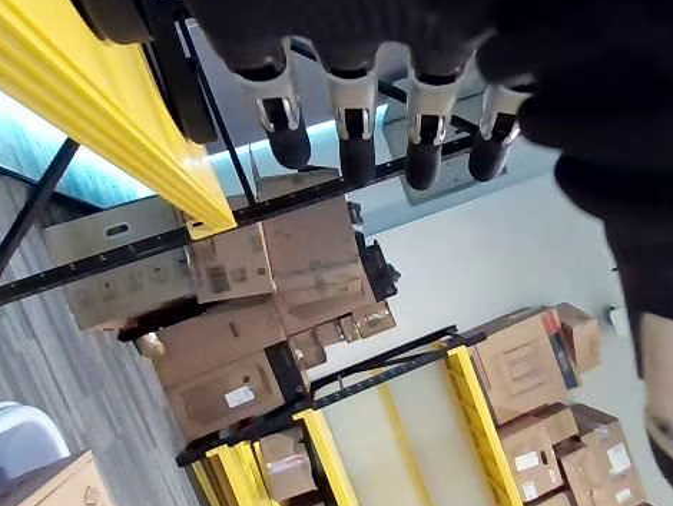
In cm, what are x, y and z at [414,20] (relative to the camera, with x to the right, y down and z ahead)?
(1.2, -3.4, 7.0)

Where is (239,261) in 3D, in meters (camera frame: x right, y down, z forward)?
(-0.286, 0.031, 1.388)

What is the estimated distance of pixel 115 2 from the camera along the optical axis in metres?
0.379

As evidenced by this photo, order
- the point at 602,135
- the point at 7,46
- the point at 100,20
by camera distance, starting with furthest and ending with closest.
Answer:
the point at 100,20, the point at 7,46, the point at 602,135

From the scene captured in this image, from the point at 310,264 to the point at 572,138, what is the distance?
4.521 ft

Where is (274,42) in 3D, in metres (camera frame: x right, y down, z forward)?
(-0.011, -0.037, 0.087)

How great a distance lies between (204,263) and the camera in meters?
1.365

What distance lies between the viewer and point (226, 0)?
7.2 cm

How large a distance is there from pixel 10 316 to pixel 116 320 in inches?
10.71

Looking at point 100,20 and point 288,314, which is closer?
point 100,20

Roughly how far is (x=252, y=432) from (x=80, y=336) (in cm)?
67.2

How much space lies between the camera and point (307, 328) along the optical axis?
180.4 centimetres

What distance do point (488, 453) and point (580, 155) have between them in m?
2.084

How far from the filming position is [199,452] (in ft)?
5.087

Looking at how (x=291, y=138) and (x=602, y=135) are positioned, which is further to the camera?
(x=291, y=138)

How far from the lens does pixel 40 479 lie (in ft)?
1.347

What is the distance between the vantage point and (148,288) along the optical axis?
52.57 inches

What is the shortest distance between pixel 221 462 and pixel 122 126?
1488mm

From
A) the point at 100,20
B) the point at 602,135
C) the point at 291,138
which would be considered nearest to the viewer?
the point at 602,135

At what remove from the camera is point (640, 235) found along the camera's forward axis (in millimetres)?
84

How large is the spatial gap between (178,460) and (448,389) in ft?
4.005

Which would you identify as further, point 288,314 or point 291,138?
point 288,314

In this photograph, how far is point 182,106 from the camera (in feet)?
2.058
